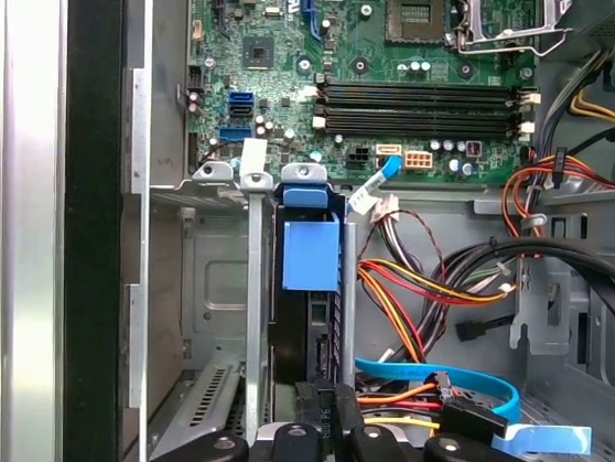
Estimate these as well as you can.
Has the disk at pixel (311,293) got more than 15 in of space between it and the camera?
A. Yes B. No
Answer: B
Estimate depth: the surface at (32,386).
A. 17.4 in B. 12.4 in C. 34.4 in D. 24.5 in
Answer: B
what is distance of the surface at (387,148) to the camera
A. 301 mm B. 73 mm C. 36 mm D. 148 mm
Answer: A
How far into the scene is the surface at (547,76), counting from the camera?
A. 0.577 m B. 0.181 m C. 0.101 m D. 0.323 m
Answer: D
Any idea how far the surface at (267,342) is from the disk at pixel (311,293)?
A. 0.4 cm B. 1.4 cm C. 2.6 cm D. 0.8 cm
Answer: C
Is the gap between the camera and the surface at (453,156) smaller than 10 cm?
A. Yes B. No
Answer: B
